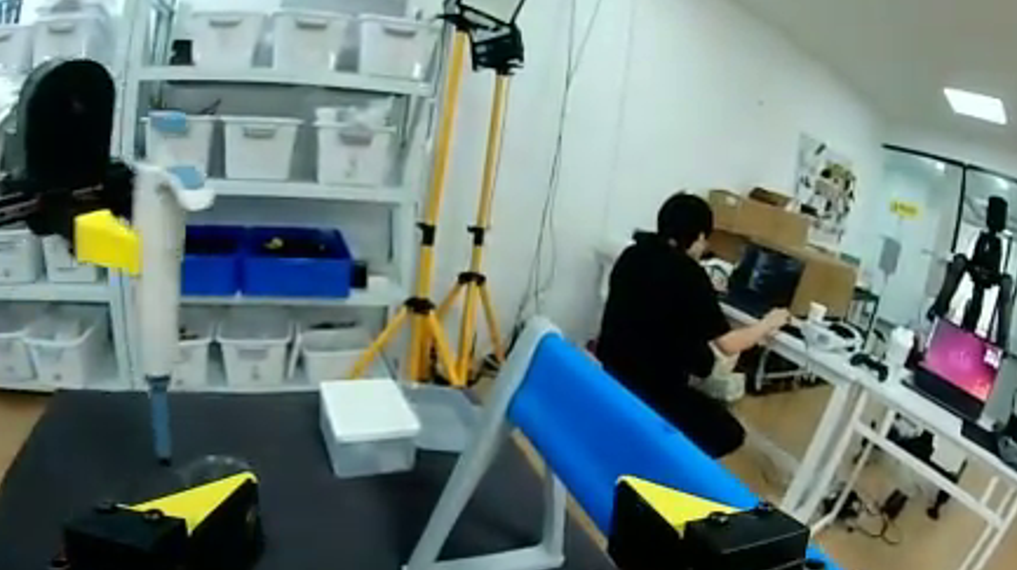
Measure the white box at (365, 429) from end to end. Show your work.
True span ~ 11.4 cm
Edges: (322, 429), (419, 429)
Span in pixels = 419 - 322 = 97 px
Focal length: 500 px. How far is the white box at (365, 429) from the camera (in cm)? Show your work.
Distance from the camera = focal length * true span / span in pixels = 500 * 11.4 / 97 = 58.8 cm
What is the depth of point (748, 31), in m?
2.649
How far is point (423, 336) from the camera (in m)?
1.964
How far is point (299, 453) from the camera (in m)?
0.597
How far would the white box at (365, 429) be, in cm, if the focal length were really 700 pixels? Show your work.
Distance from the camera = focal length * true span / span in pixels = 700 * 11.4 / 97 = 82.3 cm
